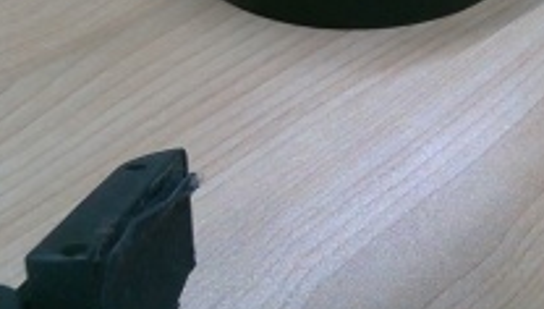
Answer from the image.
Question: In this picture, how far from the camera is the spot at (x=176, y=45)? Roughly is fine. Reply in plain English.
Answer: The spot at (x=176, y=45) sits about 20 centimetres away.

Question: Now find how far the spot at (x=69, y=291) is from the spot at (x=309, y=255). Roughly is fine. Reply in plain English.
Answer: My estimate is 8 centimetres.

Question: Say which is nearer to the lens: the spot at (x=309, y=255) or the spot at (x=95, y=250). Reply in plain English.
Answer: That's the spot at (x=95, y=250).

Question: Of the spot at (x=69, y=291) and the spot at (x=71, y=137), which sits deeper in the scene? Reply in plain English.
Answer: The spot at (x=71, y=137) is the farther one.

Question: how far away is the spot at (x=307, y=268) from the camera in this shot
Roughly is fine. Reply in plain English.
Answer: That's 14 centimetres.

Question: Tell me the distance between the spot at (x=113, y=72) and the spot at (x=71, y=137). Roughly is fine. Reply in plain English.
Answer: I'd say 3 centimetres.

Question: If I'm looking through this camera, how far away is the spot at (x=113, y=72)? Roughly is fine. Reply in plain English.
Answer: Somewhere near 19 centimetres.

